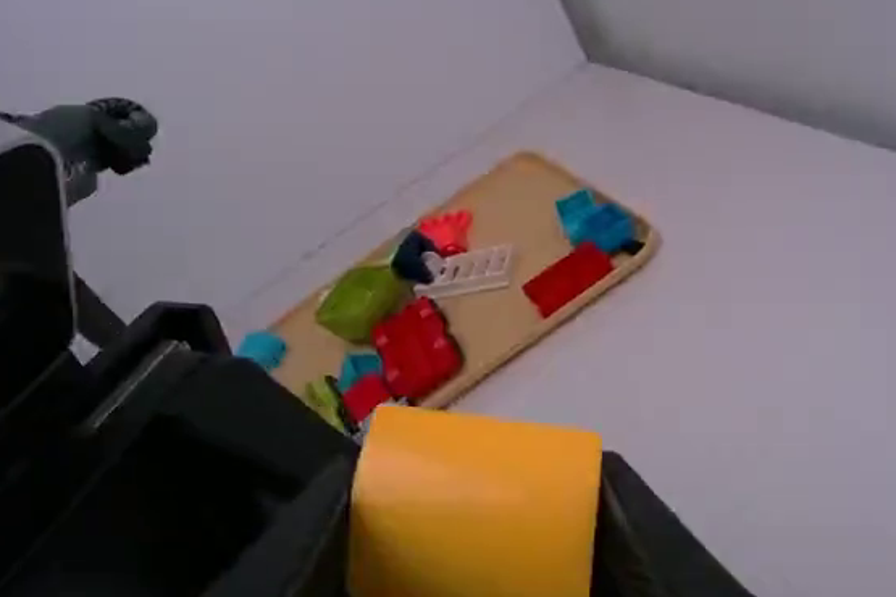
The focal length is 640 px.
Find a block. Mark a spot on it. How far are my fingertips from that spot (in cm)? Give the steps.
Where the fingertips would meet: pixel (479, 491), depth ~ 9.5 cm
Block: pixel (473, 518), depth ~ 7.9 cm
Forward = object depth - fingertip depth = 7.9 - 9.5 = -1.6 cm
Right of the fingertips ~ -0.1 cm
Down from the fingertips ~ -0.3 cm
Total distance = sqrt(forward**2 + right**2 + down**2) = sqrt((-1.6)**2 + (-0.1)**2 + (-0.3)**2) = 1.6 cm
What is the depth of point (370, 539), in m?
0.080
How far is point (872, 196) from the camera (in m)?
0.418
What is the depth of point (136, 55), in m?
0.657
